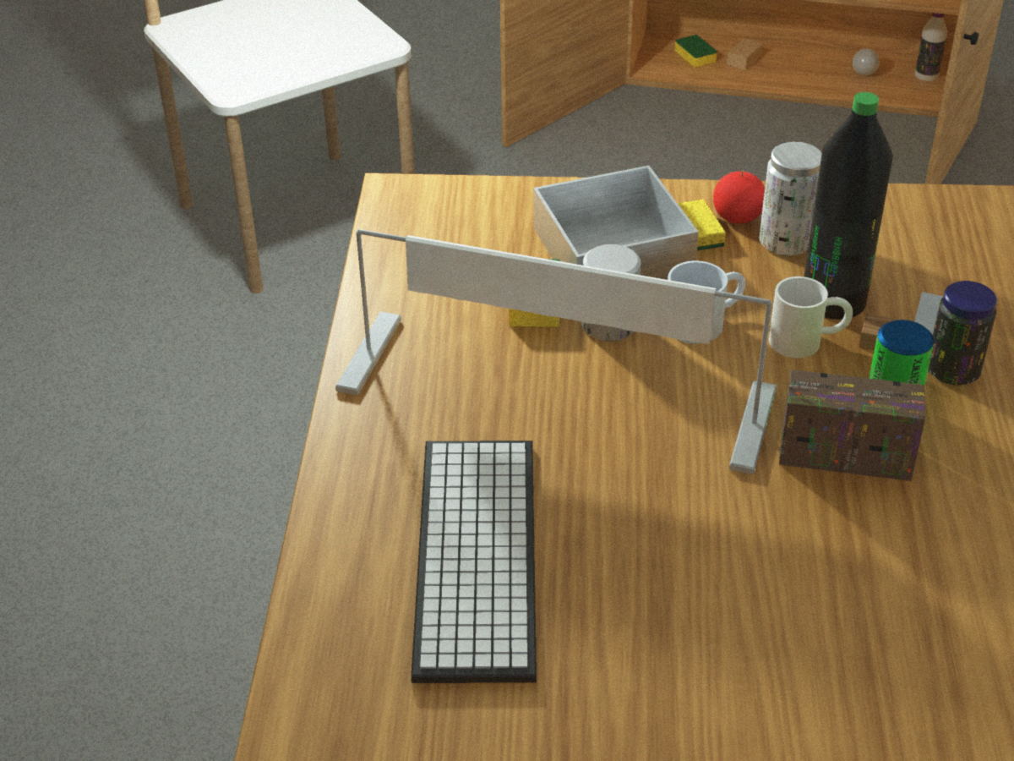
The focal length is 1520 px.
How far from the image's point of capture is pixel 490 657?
62.28 inches

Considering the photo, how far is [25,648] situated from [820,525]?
4.627ft

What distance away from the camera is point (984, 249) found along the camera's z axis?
84.58 inches

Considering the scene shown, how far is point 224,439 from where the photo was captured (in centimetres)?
288.6

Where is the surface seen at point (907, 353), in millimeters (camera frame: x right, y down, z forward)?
(473, -32, 1790)

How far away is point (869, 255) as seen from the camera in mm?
1977

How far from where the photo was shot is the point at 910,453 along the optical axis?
1.769 m

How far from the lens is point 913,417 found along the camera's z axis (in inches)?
68.31

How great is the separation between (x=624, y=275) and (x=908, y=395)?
0.359 meters

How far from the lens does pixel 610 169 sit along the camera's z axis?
358.4 centimetres

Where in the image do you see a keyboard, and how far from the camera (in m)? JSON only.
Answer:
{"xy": [476, 565], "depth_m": 1.684}

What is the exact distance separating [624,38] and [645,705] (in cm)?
253.8

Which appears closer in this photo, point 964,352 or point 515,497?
point 515,497

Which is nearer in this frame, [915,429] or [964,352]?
[915,429]

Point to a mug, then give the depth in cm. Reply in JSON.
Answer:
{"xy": [802, 316], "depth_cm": 192.7}

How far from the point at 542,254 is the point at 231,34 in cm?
129.0

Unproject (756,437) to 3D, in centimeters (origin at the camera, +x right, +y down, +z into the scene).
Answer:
(30.3, 6.9, 184.0)

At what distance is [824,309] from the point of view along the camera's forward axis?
194.1cm

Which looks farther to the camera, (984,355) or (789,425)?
(984,355)
